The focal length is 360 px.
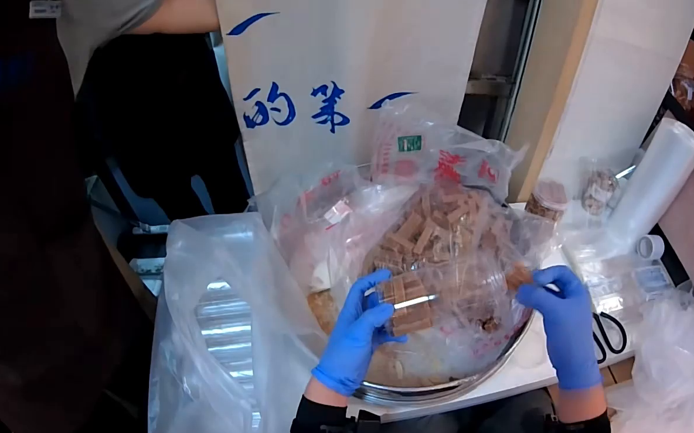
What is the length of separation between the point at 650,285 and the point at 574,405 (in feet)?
1.552

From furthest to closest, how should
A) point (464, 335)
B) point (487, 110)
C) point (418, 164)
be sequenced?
point (487, 110)
point (418, 164)
point (464, 335)

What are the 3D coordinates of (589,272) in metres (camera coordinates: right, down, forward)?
(0.484, 0.102, 0.598)

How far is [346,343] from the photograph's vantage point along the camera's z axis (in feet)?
1.327

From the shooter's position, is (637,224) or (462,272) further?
(637,224)

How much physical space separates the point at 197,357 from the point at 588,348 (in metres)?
0.469

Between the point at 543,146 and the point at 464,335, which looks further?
the point at 543,146

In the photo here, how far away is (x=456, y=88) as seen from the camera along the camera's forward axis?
71.6 cm

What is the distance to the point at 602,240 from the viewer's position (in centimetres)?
66.1

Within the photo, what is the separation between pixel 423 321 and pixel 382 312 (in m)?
0.060

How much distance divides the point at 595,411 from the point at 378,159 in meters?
0.550

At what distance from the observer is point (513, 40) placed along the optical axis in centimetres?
68.3

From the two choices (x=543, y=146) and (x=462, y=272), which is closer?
(x=462, y=272)

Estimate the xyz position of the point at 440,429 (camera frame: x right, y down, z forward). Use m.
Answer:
(0.146, 0.353, 0.506)

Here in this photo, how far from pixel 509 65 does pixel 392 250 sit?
529 millimetres

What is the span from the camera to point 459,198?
1.943 ft

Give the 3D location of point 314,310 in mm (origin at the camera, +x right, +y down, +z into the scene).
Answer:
(-58, 160, 603)

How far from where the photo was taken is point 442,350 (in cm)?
52.7

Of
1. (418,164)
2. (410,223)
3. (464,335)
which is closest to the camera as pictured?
(464,335)

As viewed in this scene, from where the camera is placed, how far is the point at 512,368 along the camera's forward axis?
1.614ft

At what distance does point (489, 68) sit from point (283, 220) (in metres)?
0.606

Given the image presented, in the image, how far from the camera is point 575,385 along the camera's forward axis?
0.293m

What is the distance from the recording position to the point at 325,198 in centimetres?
69.3
